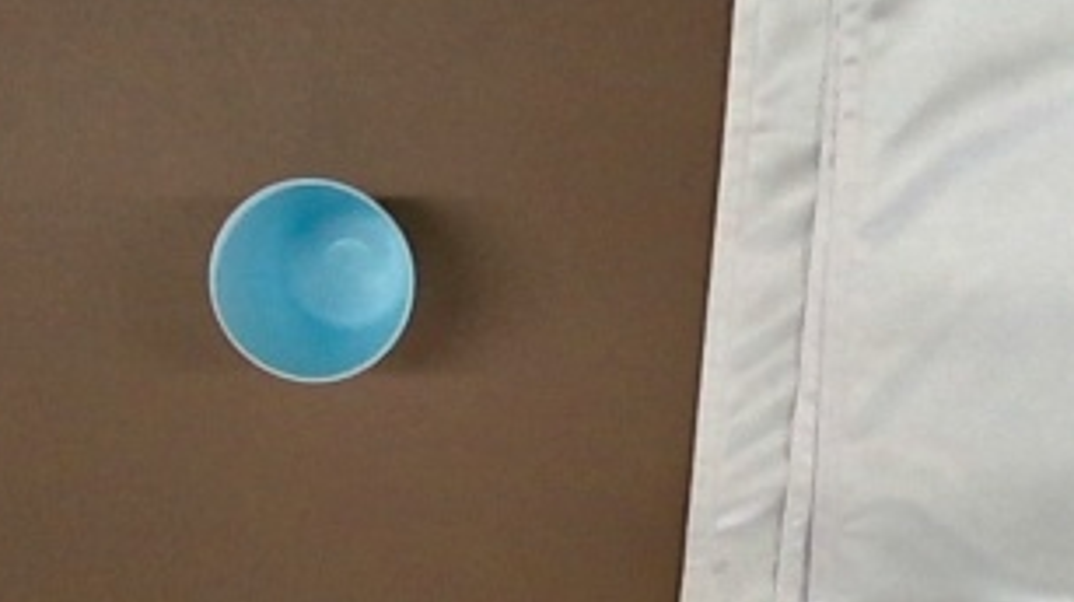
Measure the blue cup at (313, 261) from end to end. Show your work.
Physical span ≈ 8.5 cm
Endpoints: (313, 180), (313, 379)
Span in pixels = 379 − 180 = 199 px
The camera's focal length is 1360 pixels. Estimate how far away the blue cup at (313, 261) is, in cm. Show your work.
Depth = focal length × physical span / span in pixels = 1360 × 8.5 / 199 = 58.1 cm
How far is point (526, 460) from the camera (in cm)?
60.0
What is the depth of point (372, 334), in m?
0.571
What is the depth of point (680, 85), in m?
0.575
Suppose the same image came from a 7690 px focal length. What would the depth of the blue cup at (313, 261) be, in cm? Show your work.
Depth = focal length × physical span / span in pixels = 7690 × 8.5 / 199 = 328.5 cm
